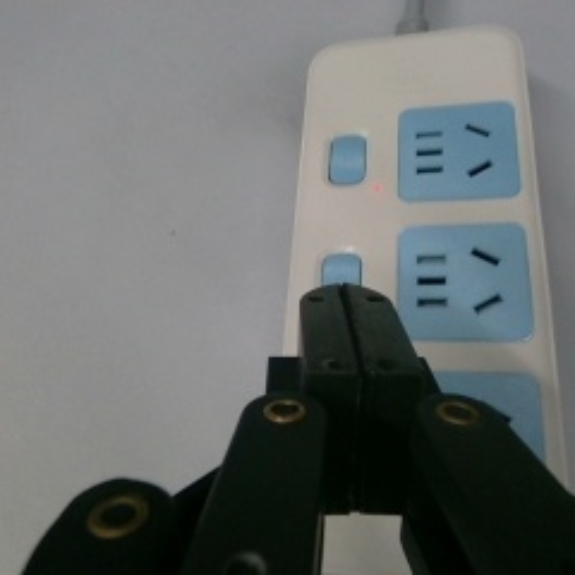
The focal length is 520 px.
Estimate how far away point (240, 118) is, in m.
0.22
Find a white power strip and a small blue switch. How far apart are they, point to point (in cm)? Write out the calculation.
White power strip: pixel (420, 219), depth ≈ 14.9 cm
Small blue switch: pixel (348, 144), depth ≈ 16.5 cm
Offset in the image plane ≈ 3.2 cm
Depth offset = 16.5 − 14.9 = 1.6 cm
Total distance = √(offset in the image plane² + depth offset²) = √(3.2² + 1.6²) = 3.6 cm
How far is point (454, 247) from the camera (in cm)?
14.4
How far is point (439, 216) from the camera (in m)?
0.15
